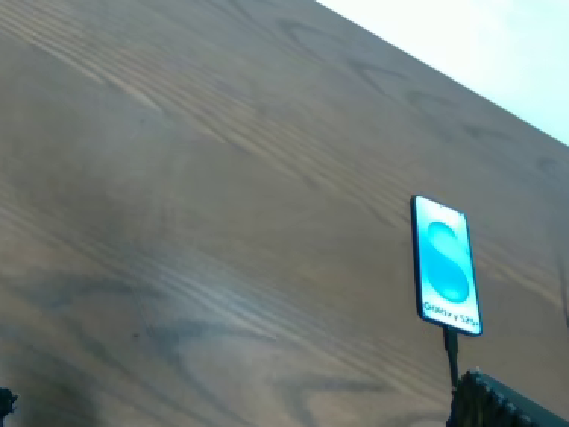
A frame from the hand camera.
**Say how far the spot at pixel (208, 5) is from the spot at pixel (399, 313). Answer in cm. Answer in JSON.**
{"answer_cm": 42.3}

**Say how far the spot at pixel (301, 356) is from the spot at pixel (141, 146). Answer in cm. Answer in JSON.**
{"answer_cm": 23.2}

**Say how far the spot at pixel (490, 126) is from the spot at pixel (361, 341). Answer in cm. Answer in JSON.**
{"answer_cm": 46.4}

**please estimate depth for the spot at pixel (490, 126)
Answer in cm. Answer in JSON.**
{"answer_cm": 76.7}

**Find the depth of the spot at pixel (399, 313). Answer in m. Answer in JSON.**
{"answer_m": 0.489}

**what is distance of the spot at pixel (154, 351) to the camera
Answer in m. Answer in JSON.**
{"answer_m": 0.353}

